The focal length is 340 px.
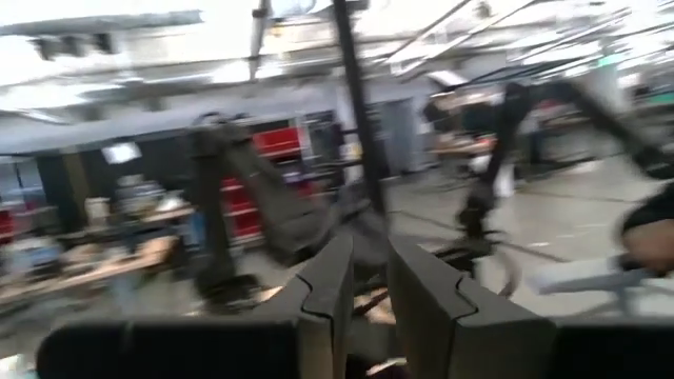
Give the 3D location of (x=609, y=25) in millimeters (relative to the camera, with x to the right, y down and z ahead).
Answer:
(3381, -2095, 4235)

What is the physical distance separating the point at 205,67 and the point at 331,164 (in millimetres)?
1979

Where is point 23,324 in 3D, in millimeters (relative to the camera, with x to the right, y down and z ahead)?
(-2499, 1045, 2673)

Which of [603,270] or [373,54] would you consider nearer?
[603,270]

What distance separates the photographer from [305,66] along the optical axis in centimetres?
464.3

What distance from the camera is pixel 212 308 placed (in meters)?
0.669

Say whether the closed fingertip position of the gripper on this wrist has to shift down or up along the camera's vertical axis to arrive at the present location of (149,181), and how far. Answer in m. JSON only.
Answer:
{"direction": "up", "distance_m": 0.150}

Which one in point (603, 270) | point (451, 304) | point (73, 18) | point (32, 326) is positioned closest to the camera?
point (451, 304)

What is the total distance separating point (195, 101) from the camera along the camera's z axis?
4.534 metres

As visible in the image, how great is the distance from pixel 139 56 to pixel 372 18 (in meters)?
2.777

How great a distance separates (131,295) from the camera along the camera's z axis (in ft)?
6.843

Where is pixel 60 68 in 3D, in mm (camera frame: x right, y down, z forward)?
(-3011, -1334, 3637)

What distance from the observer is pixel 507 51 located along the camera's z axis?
4678 millimetres

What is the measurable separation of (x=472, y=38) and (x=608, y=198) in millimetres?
2686

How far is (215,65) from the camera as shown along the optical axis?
424.2cm

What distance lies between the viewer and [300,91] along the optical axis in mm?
4778

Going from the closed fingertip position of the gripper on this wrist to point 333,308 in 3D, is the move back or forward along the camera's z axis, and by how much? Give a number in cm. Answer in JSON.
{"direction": "back", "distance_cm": 4.7}

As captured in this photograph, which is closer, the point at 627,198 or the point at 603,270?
the point at 603,270

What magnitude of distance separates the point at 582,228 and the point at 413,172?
102.24 inches

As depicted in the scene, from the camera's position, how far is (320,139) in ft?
13.825

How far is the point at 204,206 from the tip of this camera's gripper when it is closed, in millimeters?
522

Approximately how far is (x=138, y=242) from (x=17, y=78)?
312.7cm

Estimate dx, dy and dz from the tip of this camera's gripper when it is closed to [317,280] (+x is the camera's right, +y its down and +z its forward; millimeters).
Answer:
(-15, 0, -36)

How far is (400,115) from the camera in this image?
17.206 feet

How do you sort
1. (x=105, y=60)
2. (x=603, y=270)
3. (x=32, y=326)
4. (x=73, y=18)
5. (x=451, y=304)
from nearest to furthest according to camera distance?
(x=451, y=304) < (x=603, y=270) < (x=32, y=326) < (x=73, y=18) < (x=105, y=60)

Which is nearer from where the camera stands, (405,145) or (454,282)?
(454,282)

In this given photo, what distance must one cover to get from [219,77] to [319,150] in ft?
5.422
